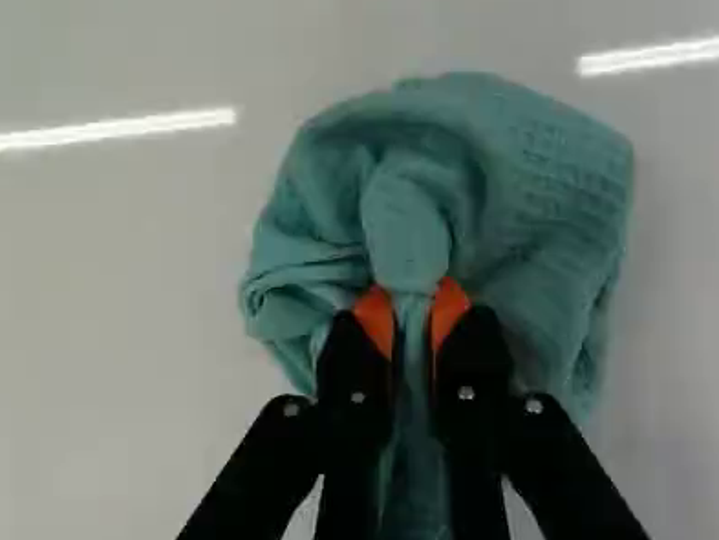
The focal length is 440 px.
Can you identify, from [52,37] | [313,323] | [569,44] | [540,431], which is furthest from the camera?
[52,37]

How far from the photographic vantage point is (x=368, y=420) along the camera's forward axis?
12.2 cm

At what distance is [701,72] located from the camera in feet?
0.60

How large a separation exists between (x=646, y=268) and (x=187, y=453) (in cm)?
24.5

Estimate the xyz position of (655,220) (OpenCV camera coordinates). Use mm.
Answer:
(140, -23, 191)

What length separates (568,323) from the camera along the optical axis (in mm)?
155

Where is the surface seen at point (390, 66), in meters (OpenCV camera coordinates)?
(0.016, -0.107, 0.218)

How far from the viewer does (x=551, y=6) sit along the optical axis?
7.85 inches

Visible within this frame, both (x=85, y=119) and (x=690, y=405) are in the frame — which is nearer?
(x=690, y=405)

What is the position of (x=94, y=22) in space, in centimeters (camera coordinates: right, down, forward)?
(-15.5, -14.5, 25.7)

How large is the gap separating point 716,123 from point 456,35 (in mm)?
134

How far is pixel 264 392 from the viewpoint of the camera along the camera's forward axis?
0.23 meters

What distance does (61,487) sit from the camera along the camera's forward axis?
26.0 cm

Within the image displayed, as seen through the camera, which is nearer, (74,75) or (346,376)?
(346,376)

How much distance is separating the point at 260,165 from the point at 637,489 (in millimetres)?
239

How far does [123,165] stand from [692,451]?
12.57 inches

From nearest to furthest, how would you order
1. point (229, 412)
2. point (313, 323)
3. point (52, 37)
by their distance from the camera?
1. point (313, 323)
2. point (229, 412)
3. point (52, 37)

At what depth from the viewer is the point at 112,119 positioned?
0.25m

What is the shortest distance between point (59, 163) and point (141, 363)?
12.3cm

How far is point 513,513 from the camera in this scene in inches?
8.16

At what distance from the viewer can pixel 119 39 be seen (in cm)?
25.3

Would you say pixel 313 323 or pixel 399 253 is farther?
pixel 313 323

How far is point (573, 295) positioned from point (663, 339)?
7.4 cm
